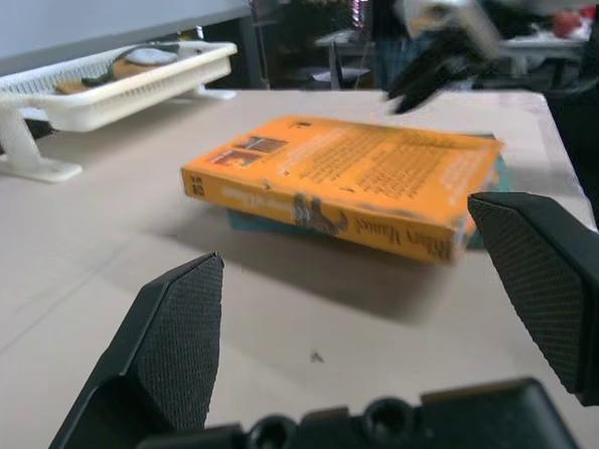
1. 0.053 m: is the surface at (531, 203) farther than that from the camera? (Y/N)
Y
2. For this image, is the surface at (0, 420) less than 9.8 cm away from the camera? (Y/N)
N
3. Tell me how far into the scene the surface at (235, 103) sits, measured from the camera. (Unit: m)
0.710 m
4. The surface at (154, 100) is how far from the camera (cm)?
52.7 cm
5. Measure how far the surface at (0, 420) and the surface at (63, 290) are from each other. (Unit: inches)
4.1 in
